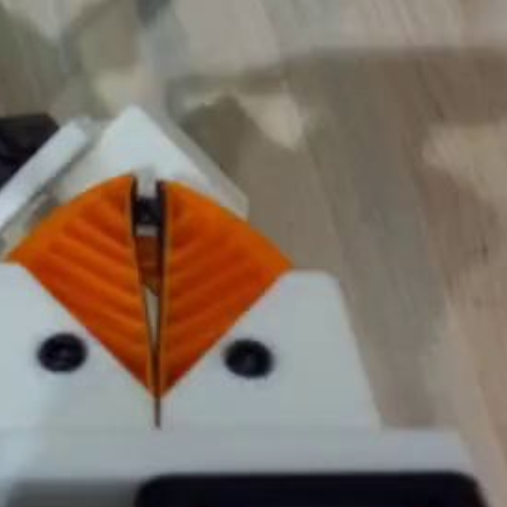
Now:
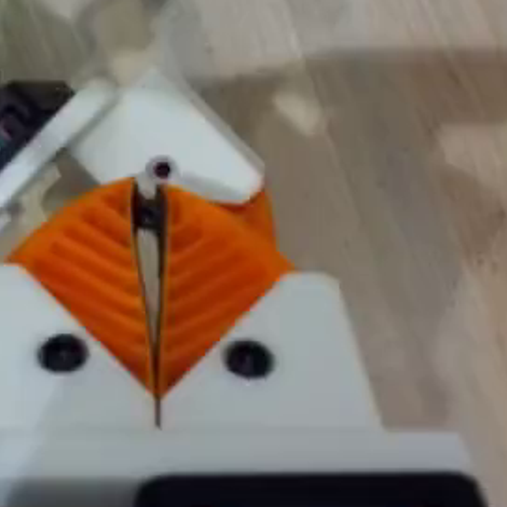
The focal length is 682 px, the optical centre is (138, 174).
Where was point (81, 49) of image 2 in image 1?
[65, 70]
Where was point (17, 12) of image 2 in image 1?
[1, 31]
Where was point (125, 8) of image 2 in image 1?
[111, 29]
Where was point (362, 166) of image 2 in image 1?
[345, 196]
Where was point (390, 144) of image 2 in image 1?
[373, 174]
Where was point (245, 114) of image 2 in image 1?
[229, 147]
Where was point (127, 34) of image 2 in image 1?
[112, 56]
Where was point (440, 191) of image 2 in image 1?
[423, 223]
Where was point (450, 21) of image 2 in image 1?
[435, 52]
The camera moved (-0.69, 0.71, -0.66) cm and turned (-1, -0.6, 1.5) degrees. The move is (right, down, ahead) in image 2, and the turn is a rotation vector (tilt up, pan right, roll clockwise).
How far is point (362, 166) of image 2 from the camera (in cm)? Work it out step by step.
Match in image 1: (345, 196)
Lens distortion: small
Corrected for the turn = (345, 196) rotated by (1, 0.6, -1.5) degrees = (353, 179)
Shift in y = 179 - 166 = 13 px
Pixels from centre = 179 - 174 = 5 px
Depth = (focal length · move down - pixels from centre · move ahead) / shift = (682 · 0.71 - 5 · (-0.66)) / 13 = (484.22 - (-3.3)) / 13 = 487.52 / 13 = 37.5 cm
